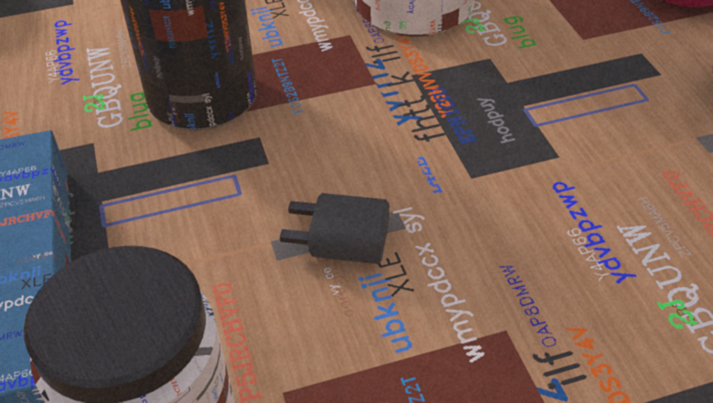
Q: Estimate the camera's range to the jar located at <125, 332>. (Unit: centimetres) Roughly is fine. Tell me briefly.
A: The jar located at <125, 332> lies at roughly 31 centimeters from the camera.
Q: Estimate the camera's range to the plug located at <342, 227>. (Unit: centimetres) Roughly is fine. Tell me briefly.
A: The plug located at <342, 227> lies at roughly 46 centimeters from the camera.
Q: Estimate the camera's range to the point at <9, 274>. (Unit: centimetres) Roughly is fine. Tell me briefly.
A: The point at <9, 274> lies at roughly 43 centimeters from the camera.
Q: Estimate the camera's range to the point at <178, 117>. (Unit: centimetres) Roughly is fine. Tell me briefly.
A: The point at <178, 117> lies at roughly 54 centimeters from the camera.
Q: Estimate the camera's range to the point at <534, 106>. (Unit: centimetres) Roughly is fine. Tell me briefly.
A: The point at <534, 106> lies at roughly 56 centimeters from the camera.
